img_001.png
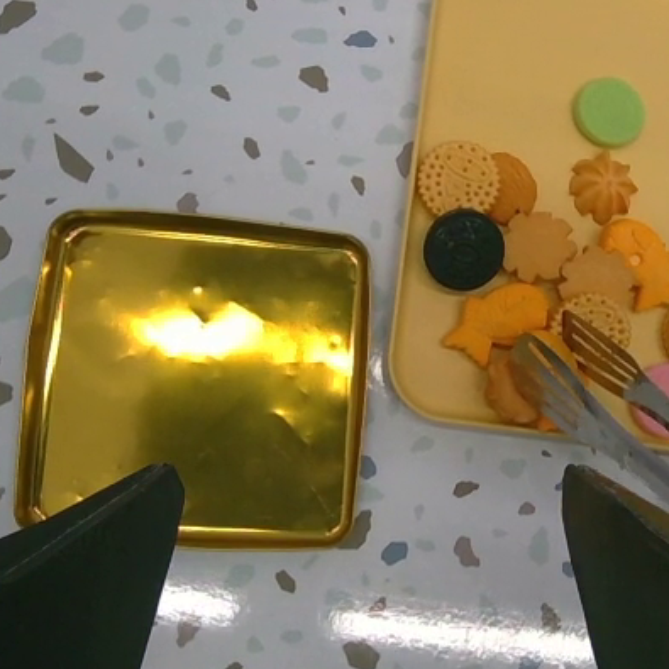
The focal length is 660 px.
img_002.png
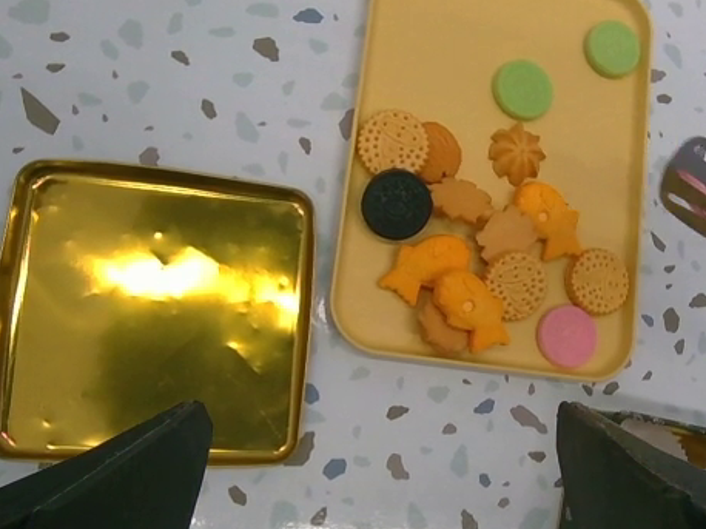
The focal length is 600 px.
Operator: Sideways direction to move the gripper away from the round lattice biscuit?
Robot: left
